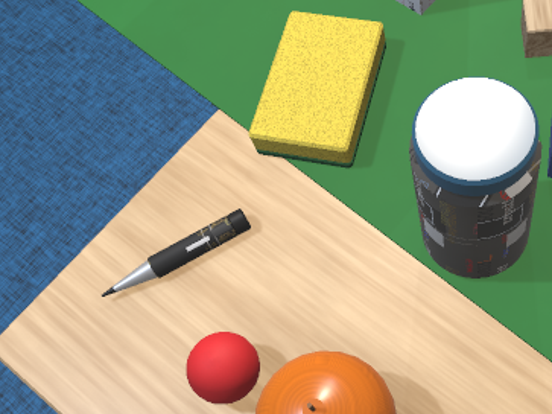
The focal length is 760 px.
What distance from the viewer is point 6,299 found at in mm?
1637

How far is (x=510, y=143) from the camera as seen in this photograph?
1.182 ft

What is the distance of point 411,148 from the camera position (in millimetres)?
394

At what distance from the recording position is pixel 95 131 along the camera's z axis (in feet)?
5.825

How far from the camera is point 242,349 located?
1.470 ft

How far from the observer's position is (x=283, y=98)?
529mm

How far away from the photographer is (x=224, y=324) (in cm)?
49.6

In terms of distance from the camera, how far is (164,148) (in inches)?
67.45
